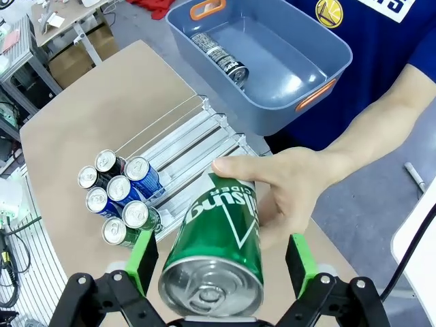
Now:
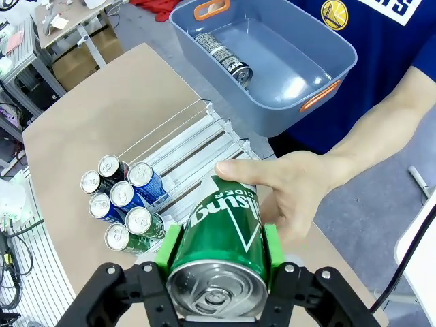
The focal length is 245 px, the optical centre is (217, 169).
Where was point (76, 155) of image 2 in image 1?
[73, 151]
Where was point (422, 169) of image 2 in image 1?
[418, 166]
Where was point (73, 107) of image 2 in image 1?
[70, 104]
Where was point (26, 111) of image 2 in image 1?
[22, 109]
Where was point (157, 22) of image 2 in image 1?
[153, 19]
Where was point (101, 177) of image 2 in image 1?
[98, 172]
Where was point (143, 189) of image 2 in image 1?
[140, 183]
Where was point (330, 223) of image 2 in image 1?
[326, 219]
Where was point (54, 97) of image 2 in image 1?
[50, 95]
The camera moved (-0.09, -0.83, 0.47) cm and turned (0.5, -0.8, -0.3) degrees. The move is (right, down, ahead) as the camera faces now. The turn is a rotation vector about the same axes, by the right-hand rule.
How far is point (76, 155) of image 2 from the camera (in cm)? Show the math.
Same point in image 1: (73, 151)
Lens distortion: too large to triangulate
Estimated depth ~ 65.6 cm
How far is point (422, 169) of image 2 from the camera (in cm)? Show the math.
Same point in image 1: (418, 166)
Lens distortion: too large to triangulate
Estimated depth ~ 144.9 cm
